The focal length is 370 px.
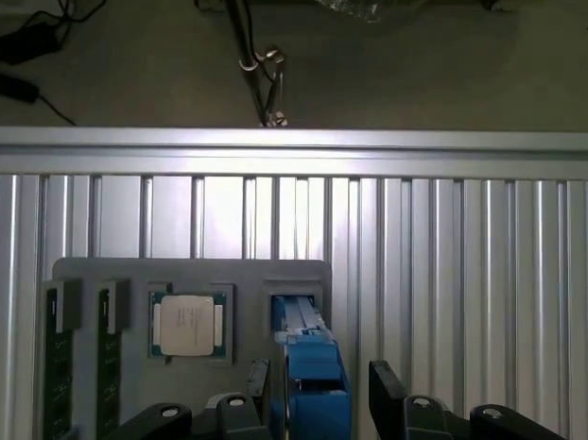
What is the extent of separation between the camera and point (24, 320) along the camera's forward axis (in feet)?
0.901

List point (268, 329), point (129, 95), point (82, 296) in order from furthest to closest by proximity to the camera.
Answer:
point (129, 95)
point (82, 296)
point (268, 329)

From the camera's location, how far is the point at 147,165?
28.4cm

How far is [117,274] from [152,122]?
3.105ft

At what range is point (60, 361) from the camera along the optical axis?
258mm

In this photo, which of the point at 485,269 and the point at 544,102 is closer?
the point at 485,269

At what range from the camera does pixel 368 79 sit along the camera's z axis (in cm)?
112.7

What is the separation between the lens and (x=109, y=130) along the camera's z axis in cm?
28.5

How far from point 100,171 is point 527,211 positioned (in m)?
0.330

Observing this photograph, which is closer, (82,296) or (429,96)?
(82,296)

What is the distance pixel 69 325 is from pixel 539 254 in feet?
1.153

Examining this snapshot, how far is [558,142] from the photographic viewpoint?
0.948 feet

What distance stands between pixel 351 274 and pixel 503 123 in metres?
1.084

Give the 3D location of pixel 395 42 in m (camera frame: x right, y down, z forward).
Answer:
(0.310, -0.540, 1.139)

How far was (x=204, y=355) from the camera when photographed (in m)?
0.260

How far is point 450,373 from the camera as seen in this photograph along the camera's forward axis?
27.8 cm

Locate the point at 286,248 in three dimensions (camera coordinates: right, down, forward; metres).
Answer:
(-0.005, 0.022, 0.281)
